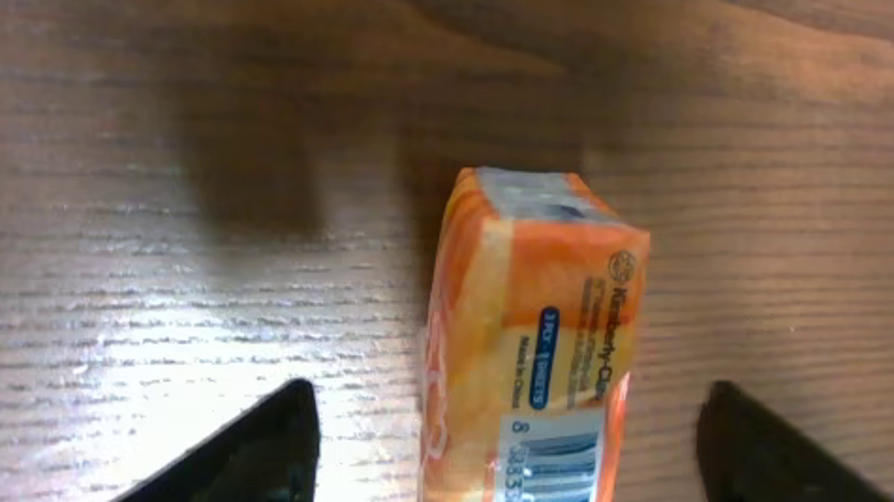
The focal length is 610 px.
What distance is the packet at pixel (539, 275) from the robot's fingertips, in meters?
0.028 m
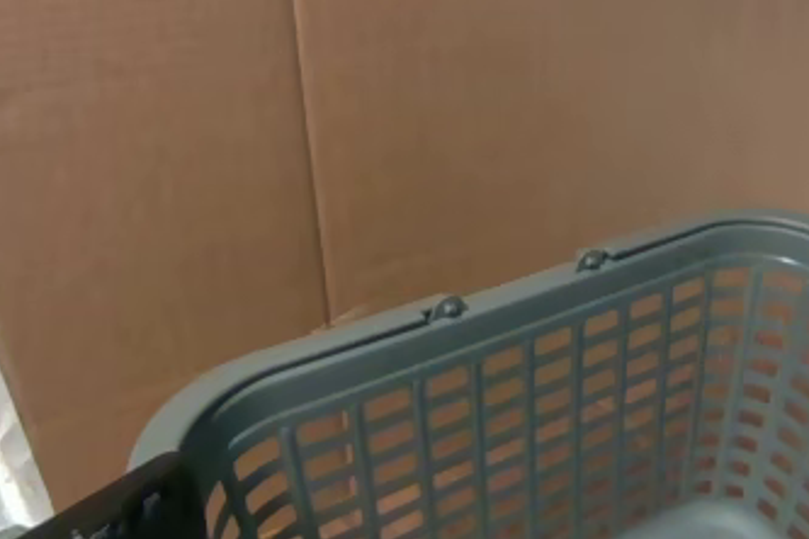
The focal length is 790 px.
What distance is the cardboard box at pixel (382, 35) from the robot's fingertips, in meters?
0.417 m
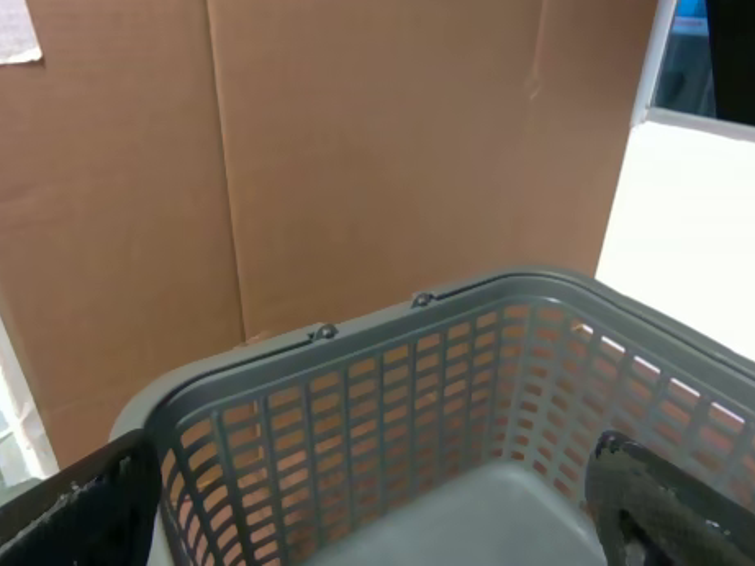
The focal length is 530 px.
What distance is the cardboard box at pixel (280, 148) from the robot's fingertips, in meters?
0.417 m
